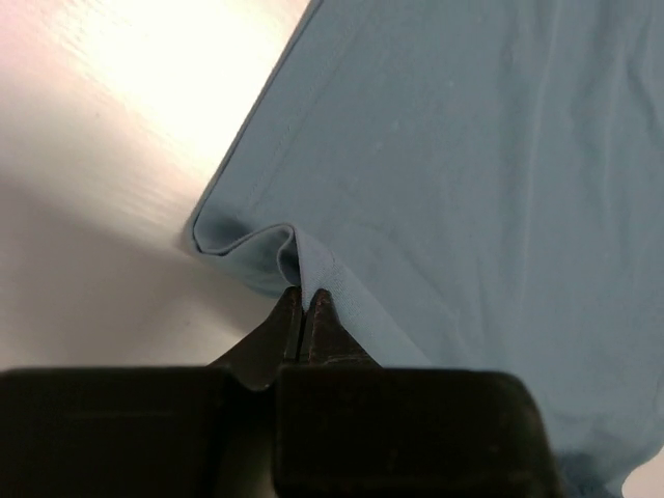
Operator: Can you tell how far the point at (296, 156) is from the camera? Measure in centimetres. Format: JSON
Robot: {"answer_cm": 19.7}
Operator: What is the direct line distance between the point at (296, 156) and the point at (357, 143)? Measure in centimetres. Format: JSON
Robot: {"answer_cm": 3.5}
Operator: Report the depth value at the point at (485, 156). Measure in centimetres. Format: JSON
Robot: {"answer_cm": 25.1}
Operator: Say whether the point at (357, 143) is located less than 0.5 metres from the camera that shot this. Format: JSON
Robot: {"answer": true}
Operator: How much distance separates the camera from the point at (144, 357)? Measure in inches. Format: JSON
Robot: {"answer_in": 7.5}
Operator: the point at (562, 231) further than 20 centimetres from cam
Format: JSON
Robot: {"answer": true}
